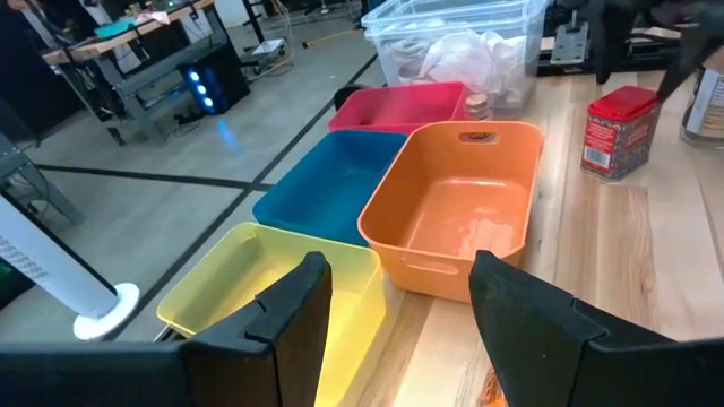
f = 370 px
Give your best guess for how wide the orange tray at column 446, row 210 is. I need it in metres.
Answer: 0.171 metres
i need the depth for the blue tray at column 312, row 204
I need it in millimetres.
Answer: 497 millimetres
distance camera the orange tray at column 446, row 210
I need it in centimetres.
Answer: 43.8 centimetres
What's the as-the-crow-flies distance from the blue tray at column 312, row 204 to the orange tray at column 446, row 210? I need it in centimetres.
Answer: 17.8 centimetres
